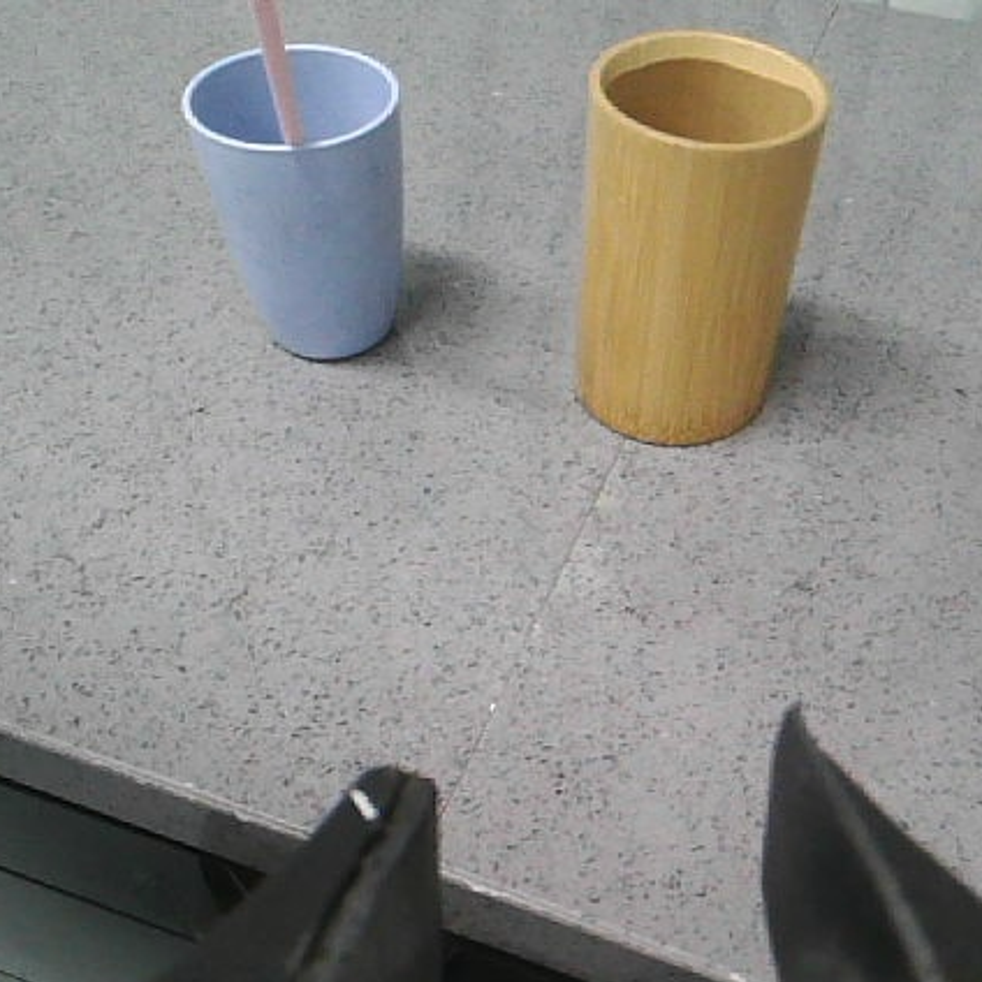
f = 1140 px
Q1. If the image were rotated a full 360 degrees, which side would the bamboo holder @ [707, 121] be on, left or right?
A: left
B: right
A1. B

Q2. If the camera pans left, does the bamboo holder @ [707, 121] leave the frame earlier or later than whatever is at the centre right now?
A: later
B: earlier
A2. B

